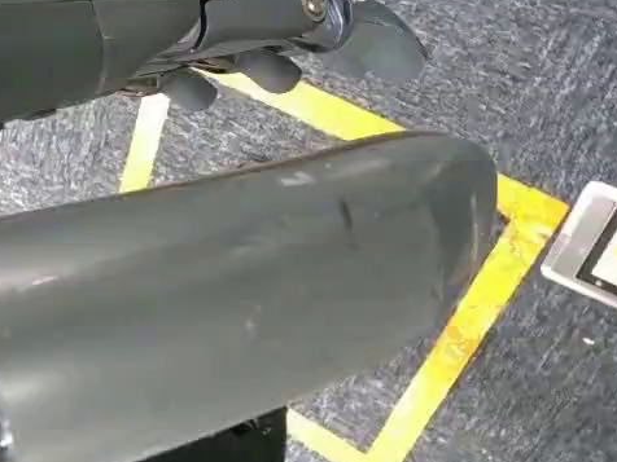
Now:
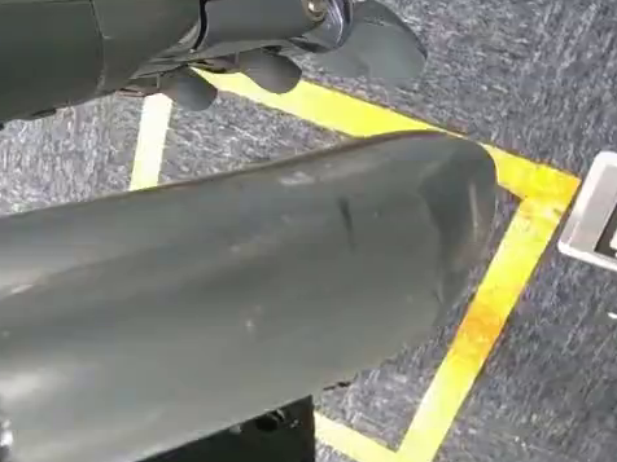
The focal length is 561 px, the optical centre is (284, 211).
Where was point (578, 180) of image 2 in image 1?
[567, 207]
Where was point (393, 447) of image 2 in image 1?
[363, 449]
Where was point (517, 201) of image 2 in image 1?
[506, 221]
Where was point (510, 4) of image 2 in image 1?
[515, 27]
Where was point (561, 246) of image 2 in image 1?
[544, 269]
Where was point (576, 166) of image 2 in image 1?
[565, 192]
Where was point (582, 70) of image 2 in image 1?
[581, 99]
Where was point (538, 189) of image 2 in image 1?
[527, 212]
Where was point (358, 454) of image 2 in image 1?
[328, 453]
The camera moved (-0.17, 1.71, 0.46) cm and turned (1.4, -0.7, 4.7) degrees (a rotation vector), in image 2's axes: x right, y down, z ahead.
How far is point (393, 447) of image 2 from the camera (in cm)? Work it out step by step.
Same point in image 1: (363, 449)
Lens distortion: small
Corrected for the turn = (363, 449) rotated by (-1.4, 0.7, -4.7) degrees = (391, 458)
Parallax in y = 458 − 447 = 11 px
Pixels from centre = 458 − 211 = 247 px
Depth = (focal length × move down − pixels from centre × move ahead) / parallax = (561 × 1.71 − 247 × 0.46) / 11 = (959.31 − 113.62) / 11 = 845.69 / 11 = 76.9 cm
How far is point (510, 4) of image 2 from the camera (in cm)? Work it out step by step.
Same point in image 1: (515, 27)
Lens distortion: small
Corrected for the turn = (515, 27) rotated by (-1.4, 0.7, -4.7) degrees = (506, 23)
Parallax in y = 23 − 4 = 19 px
Pixels from centre = 23 − 211 = -188 px
Depth = (focal length × move down − pixels from centre × move ahead) / parallax = (561 × 1.71 − (-188) × 0.46) / 19 = (959.31 − (-86.48)) / 19 = 1045.79 / 19 = 55.0 cm
